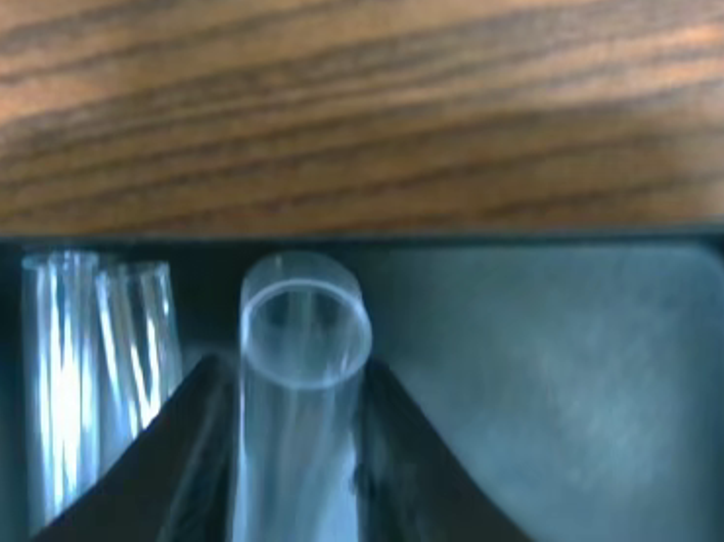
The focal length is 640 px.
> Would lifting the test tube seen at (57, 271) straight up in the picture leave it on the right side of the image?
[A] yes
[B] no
B
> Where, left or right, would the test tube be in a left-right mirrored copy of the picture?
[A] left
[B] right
B
